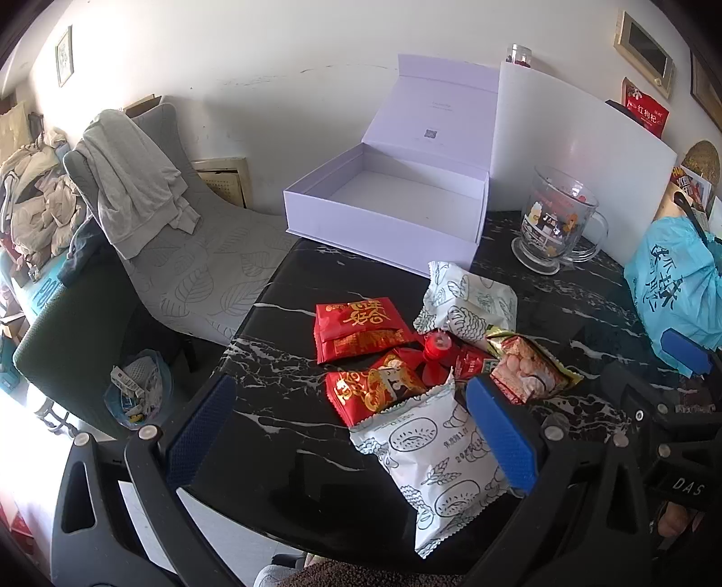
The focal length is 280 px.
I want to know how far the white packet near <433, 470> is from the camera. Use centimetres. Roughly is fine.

~12 cm

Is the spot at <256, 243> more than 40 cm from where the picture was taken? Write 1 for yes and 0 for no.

1

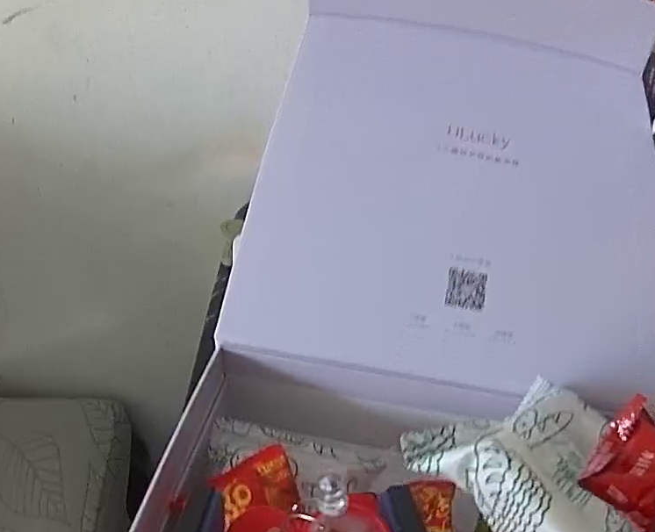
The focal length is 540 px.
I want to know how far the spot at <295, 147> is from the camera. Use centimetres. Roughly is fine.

~29 cm

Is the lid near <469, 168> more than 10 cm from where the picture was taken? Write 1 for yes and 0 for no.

1

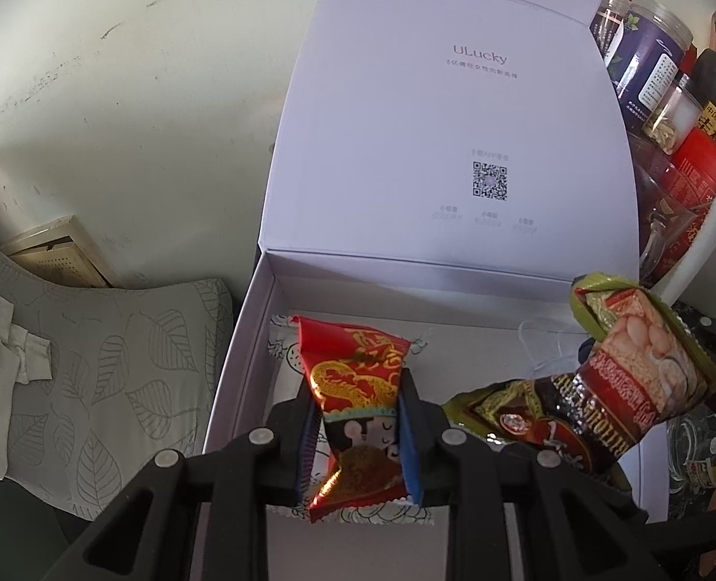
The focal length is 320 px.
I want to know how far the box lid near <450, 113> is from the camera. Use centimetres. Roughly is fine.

~15 cm

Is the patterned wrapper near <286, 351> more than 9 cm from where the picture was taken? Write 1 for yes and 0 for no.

1

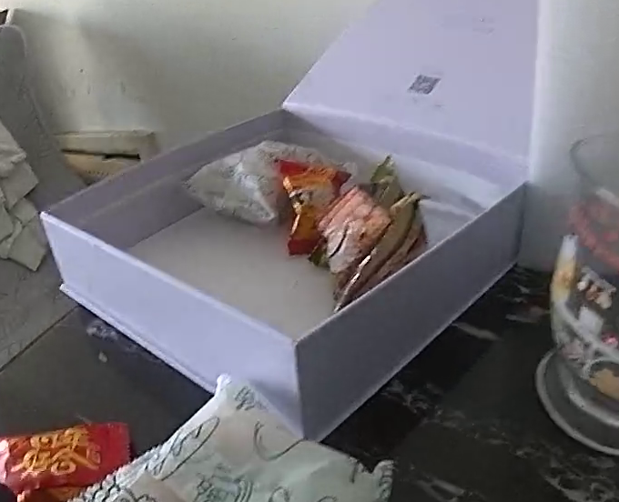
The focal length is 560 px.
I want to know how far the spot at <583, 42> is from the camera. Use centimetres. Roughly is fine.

~28 cm

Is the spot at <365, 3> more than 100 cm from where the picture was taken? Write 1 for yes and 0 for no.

0

